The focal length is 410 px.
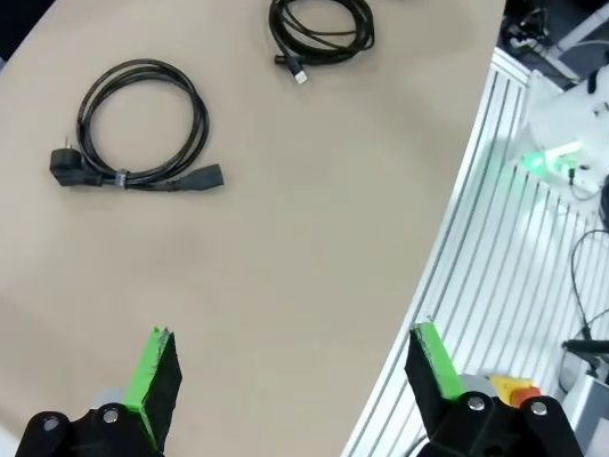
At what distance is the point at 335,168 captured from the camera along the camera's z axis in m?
0.466

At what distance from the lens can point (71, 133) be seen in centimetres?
41.9

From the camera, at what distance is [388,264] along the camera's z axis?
1.504 feet

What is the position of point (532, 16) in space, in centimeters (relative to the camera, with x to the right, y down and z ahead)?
(112.8, -104.0, 163.5)

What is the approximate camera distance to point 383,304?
450mm

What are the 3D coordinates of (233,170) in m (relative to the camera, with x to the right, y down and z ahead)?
(-0.078, -0.063, 0.445)

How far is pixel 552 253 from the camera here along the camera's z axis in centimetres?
67.4

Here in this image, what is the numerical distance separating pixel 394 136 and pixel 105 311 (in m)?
0.387

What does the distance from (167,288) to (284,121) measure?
0.227m

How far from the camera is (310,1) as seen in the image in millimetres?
503

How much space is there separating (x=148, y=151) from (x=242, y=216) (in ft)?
0.423

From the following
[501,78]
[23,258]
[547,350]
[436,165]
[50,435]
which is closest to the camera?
[50,435]

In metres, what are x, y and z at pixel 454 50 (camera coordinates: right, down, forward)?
(0.216, -0.254, 0.530)

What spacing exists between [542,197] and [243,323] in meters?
0.597

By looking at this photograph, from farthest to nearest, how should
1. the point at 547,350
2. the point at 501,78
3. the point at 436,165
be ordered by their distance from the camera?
the point at 501,78, the point at 547,350, the point at 436,165

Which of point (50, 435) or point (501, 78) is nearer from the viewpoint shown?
point (50, 435)

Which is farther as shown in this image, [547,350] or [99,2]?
[547,350]

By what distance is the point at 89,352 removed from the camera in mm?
385

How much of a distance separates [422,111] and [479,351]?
39.3cm

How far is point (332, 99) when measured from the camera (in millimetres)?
481

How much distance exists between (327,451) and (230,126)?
380 millimetres

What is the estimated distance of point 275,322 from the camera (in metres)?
0.426
